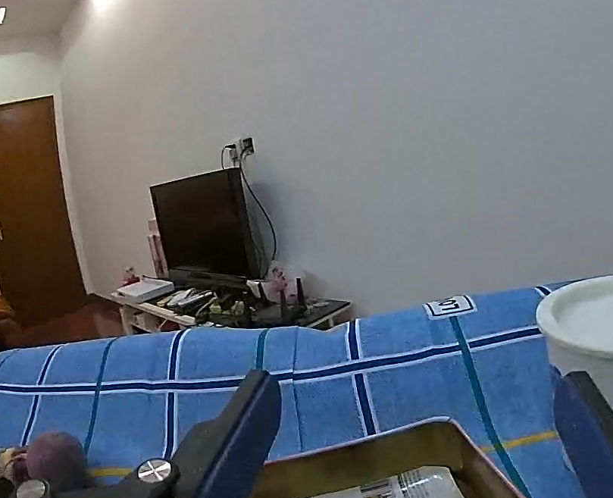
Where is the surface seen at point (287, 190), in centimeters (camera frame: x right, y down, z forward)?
(-7.6, -22.2, 178.4)

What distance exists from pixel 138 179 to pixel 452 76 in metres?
2.199

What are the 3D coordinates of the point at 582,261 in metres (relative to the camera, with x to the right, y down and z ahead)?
(0.693, 0.030, 1.032)

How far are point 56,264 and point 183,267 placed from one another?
102.13 inches

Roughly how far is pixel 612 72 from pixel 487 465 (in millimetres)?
1054

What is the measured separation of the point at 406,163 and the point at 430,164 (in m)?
0.088

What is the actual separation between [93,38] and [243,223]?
2504 millimetres

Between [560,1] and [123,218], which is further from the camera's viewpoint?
[123,218]

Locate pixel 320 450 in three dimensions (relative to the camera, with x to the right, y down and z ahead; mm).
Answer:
(3, 104, 227)

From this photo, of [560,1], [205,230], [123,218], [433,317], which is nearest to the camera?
[433,317]

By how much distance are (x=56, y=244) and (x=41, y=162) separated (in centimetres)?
78.7

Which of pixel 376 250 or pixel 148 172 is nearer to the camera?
pixel 376 250

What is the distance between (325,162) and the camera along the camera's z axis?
1.610 metres

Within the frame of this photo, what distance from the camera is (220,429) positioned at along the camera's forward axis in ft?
0.295

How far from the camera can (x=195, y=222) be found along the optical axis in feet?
6.768

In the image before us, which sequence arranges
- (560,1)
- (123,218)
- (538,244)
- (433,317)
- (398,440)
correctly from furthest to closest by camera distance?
(123,218), (538,244), (560,1), (433,317), (398,440)

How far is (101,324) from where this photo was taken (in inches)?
141.70

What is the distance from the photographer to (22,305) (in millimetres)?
3808

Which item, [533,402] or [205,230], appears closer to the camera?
[533,402]

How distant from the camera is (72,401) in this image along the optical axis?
14.41 inches

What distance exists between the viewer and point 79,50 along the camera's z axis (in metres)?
3.436

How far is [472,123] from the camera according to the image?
1178mm

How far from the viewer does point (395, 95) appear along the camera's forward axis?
1340 mm
